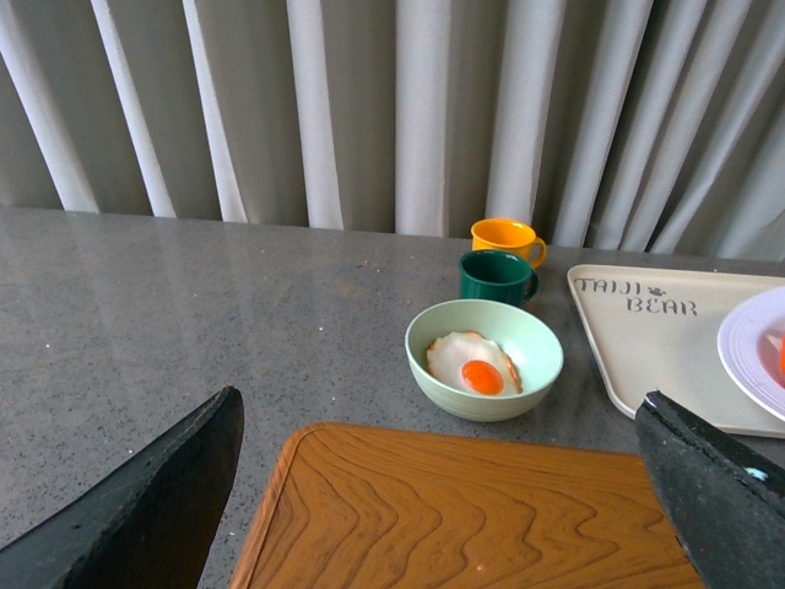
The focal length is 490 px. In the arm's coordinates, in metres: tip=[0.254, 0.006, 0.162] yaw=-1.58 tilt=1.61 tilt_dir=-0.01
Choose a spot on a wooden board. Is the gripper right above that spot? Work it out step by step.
Wooden board: pixel (369, 506)
Spot straight below the gripper: below the picture
Gap right in the picture ≈ -0.017 m
Gap up in the picture ≈ 0.145 m
Picture right, in the arm's axes = (cos(yaw), sin(yaw)) = (cos(-1.58), sin(-1.58)) = (-0.009, -1.000)
Picture up, in the arm's axes = (-sin(yaw), cos(yaw)) = (1.000, -0.009)
Move = gap right * picture right + gap up * picture up = -0.017 * (-0.009, -1.000) + 0.145 * (1.000, -0.009) = (0.145, 0.016) m
Goal = tip + move = (0.254, 0.006) + (0.145, 0.016) = (0.399, 0.022) m
Length of the move = sqrt(0.145^2 + 0.016^2) = 0.146 m
Lined up (within 0.02 m)? 0.146 >= 0.02, so no
